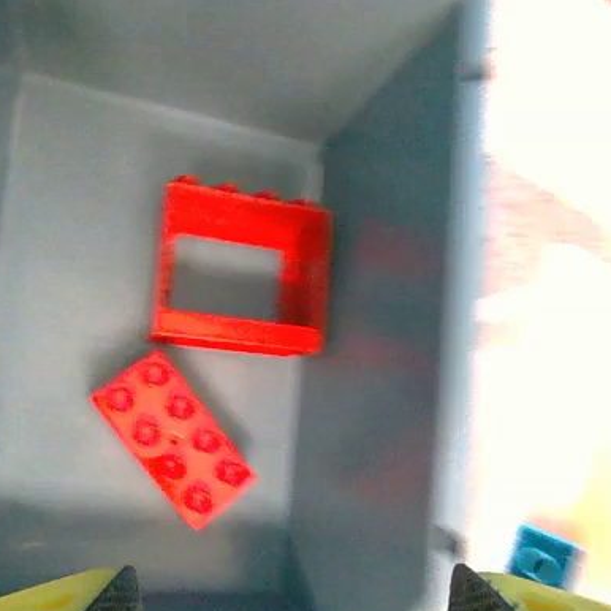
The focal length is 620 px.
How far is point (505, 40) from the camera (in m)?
0.33
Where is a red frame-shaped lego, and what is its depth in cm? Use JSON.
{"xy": [239, 266], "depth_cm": 26.6}
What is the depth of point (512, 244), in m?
0.32
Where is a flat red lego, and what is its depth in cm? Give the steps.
Location: (173, 437)
Opposite edges: (123, 371), (226, 508)
Span in the image = √((226 − 123)² + (508 − 371)²) = 171 px
True span ≈ 6.5 cm
Distance from the camera = focal length × true span / span in the image = 620 × 6.5 / 171 = 23.6 cm
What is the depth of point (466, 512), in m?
0.17
